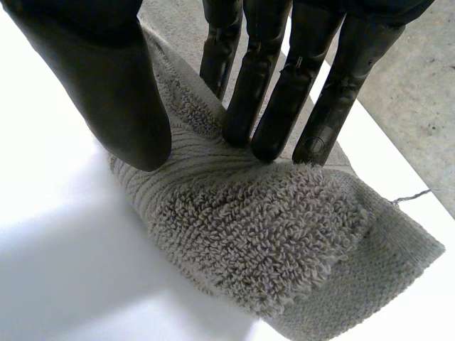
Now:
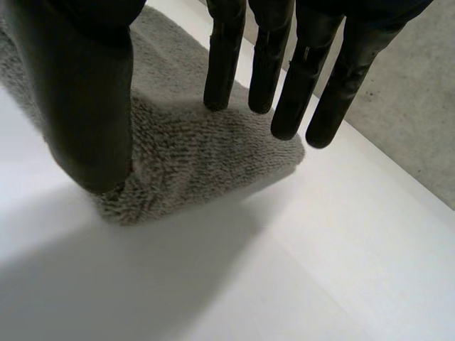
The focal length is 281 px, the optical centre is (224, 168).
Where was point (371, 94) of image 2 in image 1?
[433, 127]
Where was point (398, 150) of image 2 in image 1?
[449, 194]
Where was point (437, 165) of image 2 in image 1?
out of view
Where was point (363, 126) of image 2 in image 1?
[416, 159]
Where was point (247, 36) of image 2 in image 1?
hidden
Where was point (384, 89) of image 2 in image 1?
[450, 125]
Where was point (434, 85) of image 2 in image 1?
out of view
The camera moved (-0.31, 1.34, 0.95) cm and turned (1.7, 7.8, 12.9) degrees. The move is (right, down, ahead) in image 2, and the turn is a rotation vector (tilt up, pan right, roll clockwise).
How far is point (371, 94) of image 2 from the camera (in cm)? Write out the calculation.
Same point in image 1: (433, 127)
Lens distortion: small
With the camera's turn undone = (433, 127) rotated by (-1.7, -7.8, -12.9) degrees = (366, 101)
Parallax in y = 101 - 94 = 7 px, too small to triangulate
Estimated depth ≈ 61.2 cm
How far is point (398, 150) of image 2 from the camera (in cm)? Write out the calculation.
Same point in image 1: (449, 194)
Lens distortion: small
With the camera's turn undone = (449, 194) rotated by (-1.7, -7.8, -12.9) degrees = (393, 157)
Parallax in y = 157 - 150 = 7 px, too small to triangulate
Estimated depth ≈ 60.9 cm
